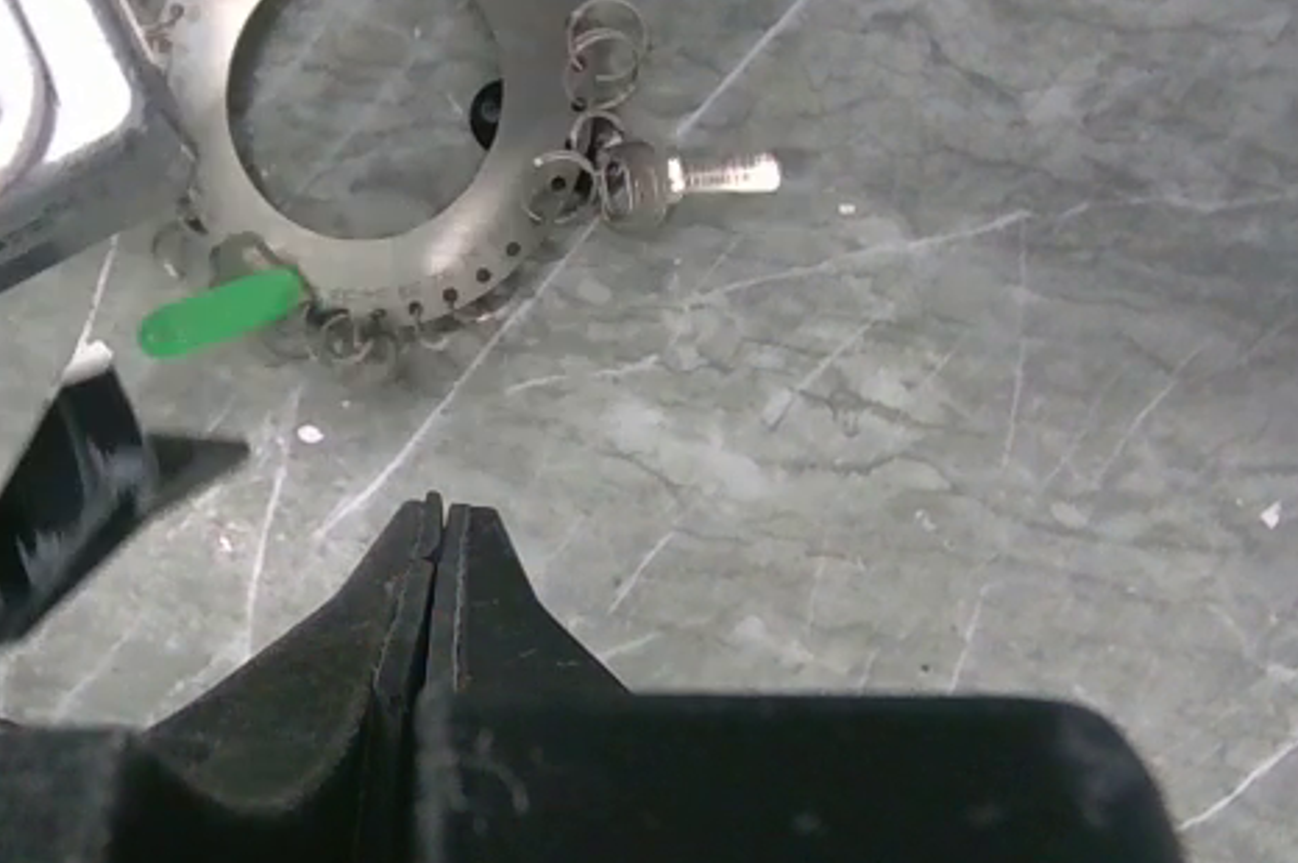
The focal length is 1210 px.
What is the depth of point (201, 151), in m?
0.376
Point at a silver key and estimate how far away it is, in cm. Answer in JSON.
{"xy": [644, 176], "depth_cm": 34.5}
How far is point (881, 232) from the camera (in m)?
0.330
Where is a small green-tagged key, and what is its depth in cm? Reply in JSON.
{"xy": [252, 302], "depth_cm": 36.2}
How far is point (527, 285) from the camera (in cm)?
35.6
